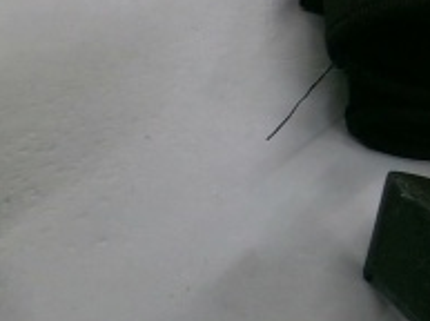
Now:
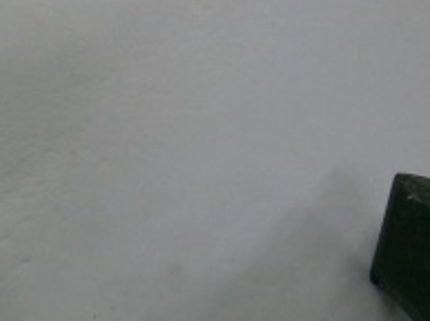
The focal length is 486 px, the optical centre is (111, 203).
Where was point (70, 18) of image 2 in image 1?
[142, 9]
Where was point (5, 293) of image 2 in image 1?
[82, 269]
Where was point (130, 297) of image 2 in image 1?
[204, 279]
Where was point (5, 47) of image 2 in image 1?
[80, 33]
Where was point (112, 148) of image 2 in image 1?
[185, 135]
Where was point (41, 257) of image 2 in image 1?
[117, 236]
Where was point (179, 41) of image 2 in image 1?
[249, 35]
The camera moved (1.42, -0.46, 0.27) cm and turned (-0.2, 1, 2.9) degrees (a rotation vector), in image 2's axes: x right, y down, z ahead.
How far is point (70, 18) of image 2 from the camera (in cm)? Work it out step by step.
In image 1: (142, 9)
Lens distortion: small
Without the rotation = (142, 9) rotated by (0.2, -1, -2.9) degrees = (124, 6)
Shift in x = 124 - 70 = 54 px
Pixels from centre = 124 - 111 = 13 px
Depth = (focal length × move right - pixels from centre × move ahead) / shift = (486 × 1.42 - 13 × 0.27) / 54 = (690.12 - 3.51) / 54 = 686.61 / 54 = 12.7 cm
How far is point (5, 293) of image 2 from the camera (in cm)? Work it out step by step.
In image 1: (82, 269)
Lens distortion: small
Without the rotation = (82, 269) rotated by (0.2, -1, -2.9) degrees = (77, 269)
Shift in x = 77 - 5 = 72 px
Pixels from centre = 77 - 111 = -34 px
Depth = (focal length × move right - pixels from centre × move ahead) / shift = (486 × 1.42 - (-34) × 0.27) / 72 = (690.12 - (-9.18)) / 72 = 699.3 / 72 = 9.7 cm
